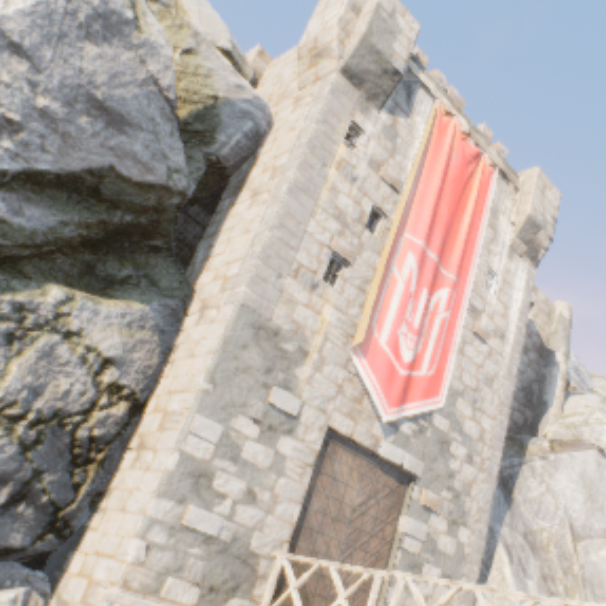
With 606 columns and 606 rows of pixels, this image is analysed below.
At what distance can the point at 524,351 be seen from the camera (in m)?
24.7

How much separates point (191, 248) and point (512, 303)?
931cm

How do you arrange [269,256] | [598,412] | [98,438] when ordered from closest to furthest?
1. [98,438]
2. [269,256]
3. [598,412]

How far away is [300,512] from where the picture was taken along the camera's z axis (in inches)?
548

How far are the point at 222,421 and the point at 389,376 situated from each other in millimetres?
4268

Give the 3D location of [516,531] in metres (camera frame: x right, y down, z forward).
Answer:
(6.41, 6.80, 19.34)

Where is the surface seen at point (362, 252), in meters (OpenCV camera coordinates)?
(1.48, -1.19, 15.80)

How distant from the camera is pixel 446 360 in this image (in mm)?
16999

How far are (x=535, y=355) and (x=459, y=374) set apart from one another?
30.1ft

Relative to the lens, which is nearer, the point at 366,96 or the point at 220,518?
the point at 220,518

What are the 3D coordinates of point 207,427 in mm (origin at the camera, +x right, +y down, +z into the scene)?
(-1590, 2237, 12636)

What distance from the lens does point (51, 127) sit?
12.1 metres

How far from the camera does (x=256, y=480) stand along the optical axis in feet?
43.2

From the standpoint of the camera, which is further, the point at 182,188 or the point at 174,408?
the point at 182,188

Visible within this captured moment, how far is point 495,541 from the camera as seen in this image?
1843 cm

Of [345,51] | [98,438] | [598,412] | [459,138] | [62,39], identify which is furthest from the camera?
[598,412]

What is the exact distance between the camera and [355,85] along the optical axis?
54.0 ft

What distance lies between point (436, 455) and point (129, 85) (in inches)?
417

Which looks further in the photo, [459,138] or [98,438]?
[459,138]

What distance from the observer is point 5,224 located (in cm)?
1162

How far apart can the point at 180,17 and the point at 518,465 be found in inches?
643

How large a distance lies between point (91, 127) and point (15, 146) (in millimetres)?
1640

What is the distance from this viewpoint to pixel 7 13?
448 inches
